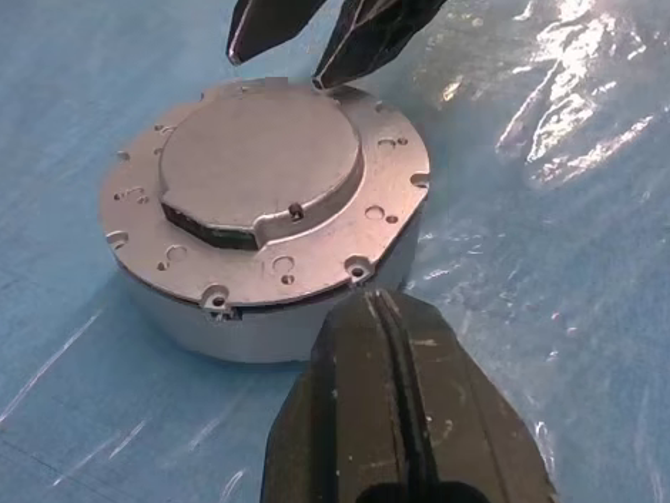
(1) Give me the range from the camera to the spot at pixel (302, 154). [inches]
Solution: 6.2
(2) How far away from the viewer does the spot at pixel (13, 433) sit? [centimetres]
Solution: 15.3
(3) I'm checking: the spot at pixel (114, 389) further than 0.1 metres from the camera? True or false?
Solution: True.
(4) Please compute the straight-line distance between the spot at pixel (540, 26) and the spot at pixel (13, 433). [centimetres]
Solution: 29.7
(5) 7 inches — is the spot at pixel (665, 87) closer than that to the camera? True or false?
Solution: False.
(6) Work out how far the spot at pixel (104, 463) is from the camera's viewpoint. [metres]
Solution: 0.147
